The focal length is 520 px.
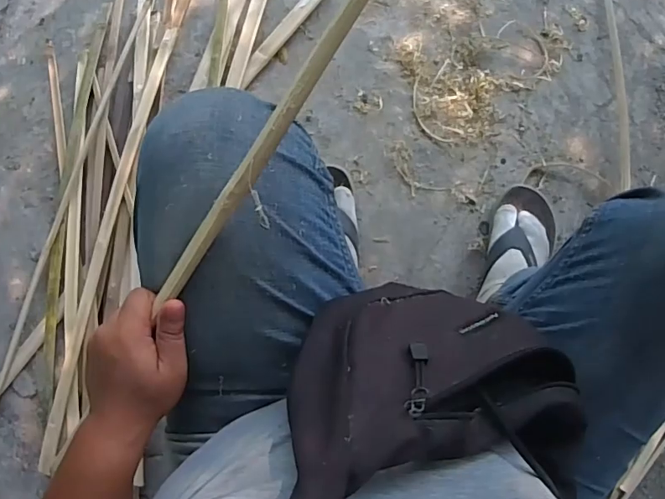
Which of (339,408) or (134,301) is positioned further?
(134,301)

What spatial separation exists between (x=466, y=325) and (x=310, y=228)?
14.6 centimetres

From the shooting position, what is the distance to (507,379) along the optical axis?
0.358 m

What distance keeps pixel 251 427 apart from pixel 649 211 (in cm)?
36.6

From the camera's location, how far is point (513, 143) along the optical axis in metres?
0.797

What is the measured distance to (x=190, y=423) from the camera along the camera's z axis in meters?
0.425

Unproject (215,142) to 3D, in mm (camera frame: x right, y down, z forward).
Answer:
(-88, -81, 380)

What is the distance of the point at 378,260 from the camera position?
2.581 ft

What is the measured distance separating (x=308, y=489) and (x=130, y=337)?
0.200 metres

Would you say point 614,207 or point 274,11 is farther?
point 274,11

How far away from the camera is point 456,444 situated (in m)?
0.292

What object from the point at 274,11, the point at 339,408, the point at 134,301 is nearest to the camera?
the point at 339,408

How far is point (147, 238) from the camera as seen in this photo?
0.406m

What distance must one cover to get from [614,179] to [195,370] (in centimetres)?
73.7

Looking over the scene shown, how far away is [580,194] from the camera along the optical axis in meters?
0.787

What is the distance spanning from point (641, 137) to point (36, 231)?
3.493 feet

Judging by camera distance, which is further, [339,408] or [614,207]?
[614,207]

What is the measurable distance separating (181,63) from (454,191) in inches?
19.61

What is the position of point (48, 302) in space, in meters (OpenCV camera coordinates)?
(-0.453, 0.095, 0.740)

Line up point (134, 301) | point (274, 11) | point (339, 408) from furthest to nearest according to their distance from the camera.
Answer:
point (274, 11), point (134, 301), point (339, 408)

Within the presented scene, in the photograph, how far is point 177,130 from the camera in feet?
1.243

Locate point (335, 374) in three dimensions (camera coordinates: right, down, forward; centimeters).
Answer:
(0.3, 8.1, 32.6)

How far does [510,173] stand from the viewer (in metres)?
0.790
